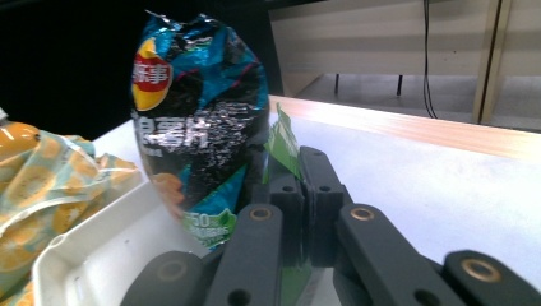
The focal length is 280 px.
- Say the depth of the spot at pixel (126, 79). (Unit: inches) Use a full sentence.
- Measured from the camera, the spot at pixel (126, 79) is 53.5 in away.
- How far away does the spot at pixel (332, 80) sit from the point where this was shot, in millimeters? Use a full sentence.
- From where the picture was taken, the spot at pixel (332, 80) is about 2132 mm away.
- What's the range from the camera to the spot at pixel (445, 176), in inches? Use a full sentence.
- Along the camera's viewing axis, the spot at pixel (445, 176) is 10.0 in out.
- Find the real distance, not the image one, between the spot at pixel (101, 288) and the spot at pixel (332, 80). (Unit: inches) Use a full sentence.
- A string stretched from the spot at pixel (101, 288) to the spot at pixel (332, 80) would measure 82.4 in.
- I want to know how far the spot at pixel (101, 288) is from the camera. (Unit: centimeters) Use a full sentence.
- The spot at pixel (101, 288) lies at roughly 26.1 cm from the camera.
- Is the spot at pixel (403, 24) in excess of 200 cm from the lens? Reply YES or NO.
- NO
